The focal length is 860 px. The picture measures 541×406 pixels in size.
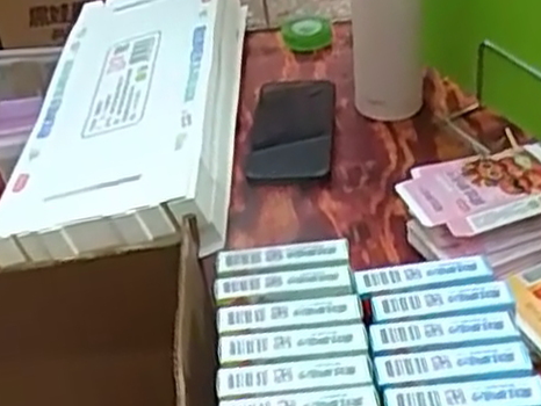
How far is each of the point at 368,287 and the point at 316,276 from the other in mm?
37

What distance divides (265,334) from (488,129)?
1.229 feet

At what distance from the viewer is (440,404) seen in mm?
498

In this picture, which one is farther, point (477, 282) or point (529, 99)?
point (529, 99)

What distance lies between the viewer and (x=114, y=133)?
2.681 ft

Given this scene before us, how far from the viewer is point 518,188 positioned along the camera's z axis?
0.678 m

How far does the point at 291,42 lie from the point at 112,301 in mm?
387

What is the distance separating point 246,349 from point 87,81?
17.82 inches

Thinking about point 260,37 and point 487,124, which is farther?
point 260,37

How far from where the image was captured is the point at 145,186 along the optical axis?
72.3 centimetres

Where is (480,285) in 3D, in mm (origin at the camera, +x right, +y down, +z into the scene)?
(137, 54, 561)

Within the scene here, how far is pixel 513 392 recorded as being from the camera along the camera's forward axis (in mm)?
497

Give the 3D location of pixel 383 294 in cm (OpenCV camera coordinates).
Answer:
(7.5, 6.0, 56.9)

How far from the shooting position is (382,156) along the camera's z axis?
2.594 feet

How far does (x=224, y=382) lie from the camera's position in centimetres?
52.4

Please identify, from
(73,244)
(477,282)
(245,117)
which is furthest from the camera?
(245,117)

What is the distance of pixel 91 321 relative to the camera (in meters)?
0.752

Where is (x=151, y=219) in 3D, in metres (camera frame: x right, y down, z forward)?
(-0.096, 0.013, 0.703)

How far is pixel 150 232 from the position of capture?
70.6cm

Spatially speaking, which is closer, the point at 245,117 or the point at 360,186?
the point at 360,186

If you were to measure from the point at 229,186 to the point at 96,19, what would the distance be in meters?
0.399

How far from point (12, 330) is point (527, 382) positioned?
0.446 metres

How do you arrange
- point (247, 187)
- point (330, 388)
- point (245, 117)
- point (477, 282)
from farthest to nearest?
point (245, 117), point (247, 187), point (477, 282), point (330, 388)
